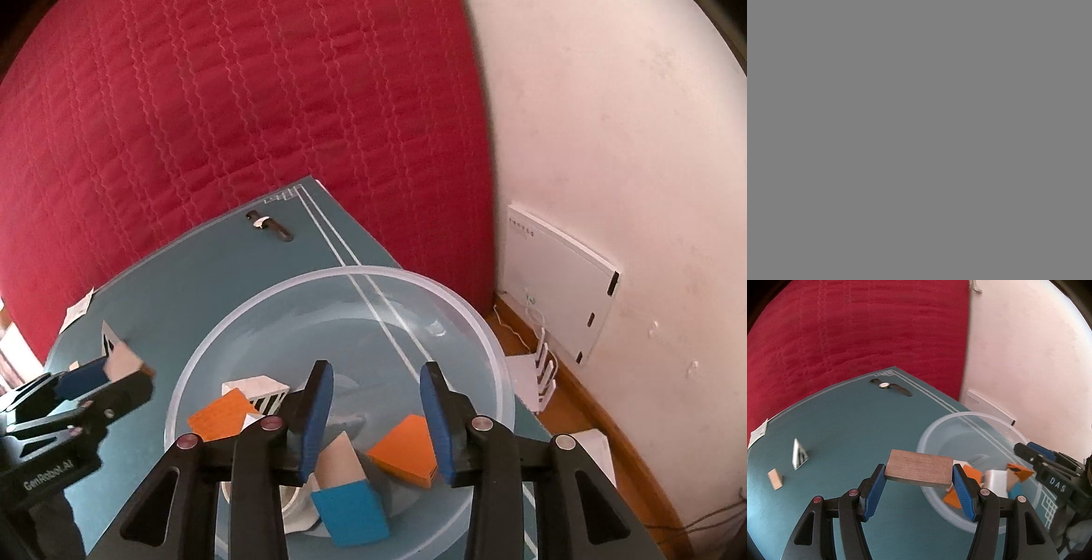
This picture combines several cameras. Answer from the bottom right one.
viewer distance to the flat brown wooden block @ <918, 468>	11 cm
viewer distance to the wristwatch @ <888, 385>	39 cm
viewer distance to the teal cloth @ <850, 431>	26 cm
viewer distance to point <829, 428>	26 cm
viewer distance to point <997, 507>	6 cm
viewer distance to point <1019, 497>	6 cm
